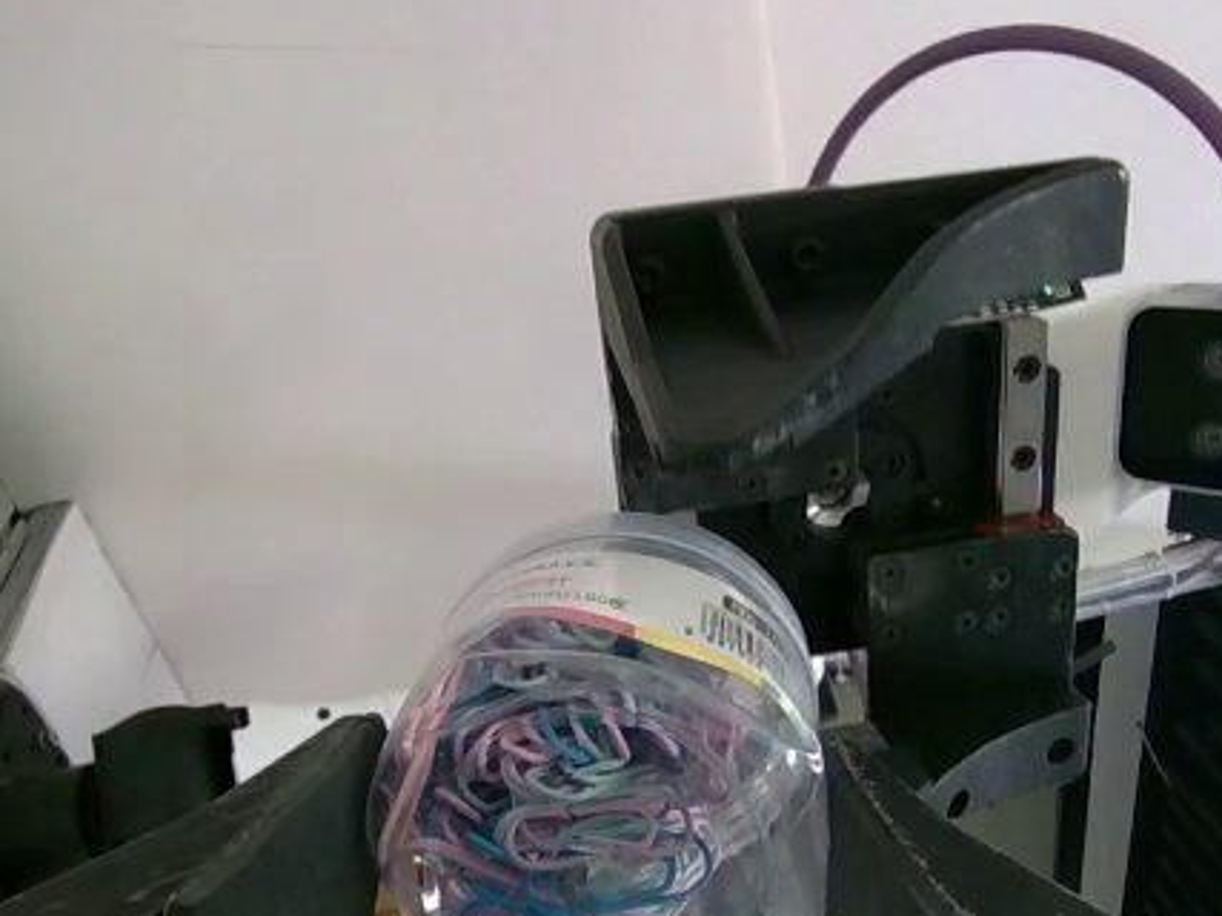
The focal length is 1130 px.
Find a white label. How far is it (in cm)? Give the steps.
Position in the image: (714, 625)
Edges: (497, 576), (781, 641)
Apparent size = √((781 - 497)² + (641 - 576)²) = 291 px
Physical size ≈ 3.9 cm
Depth = focal length · physical size / apparent size = 1130 · 3.9 / 291 = 15.1 cm
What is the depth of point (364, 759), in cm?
13.6
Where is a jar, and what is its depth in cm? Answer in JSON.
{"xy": [599, 802], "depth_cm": 12.9}
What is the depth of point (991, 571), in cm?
25.2
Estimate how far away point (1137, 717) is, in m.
3.781
